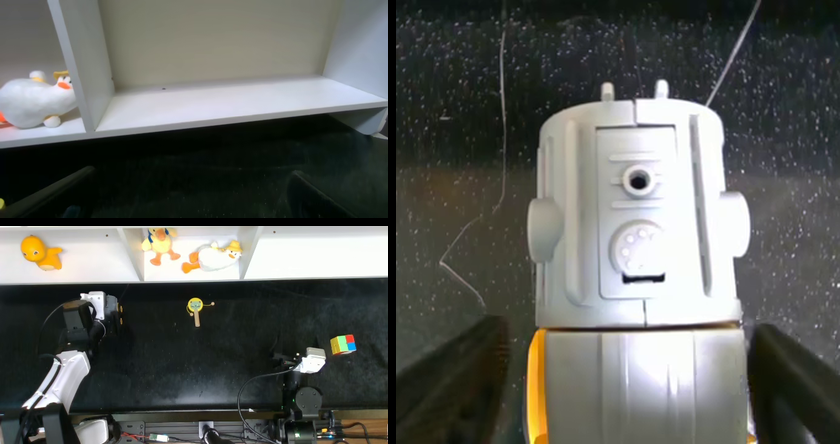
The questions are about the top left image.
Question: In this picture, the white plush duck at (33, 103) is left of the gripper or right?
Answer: left

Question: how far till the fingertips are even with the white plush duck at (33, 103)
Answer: 0.178 m

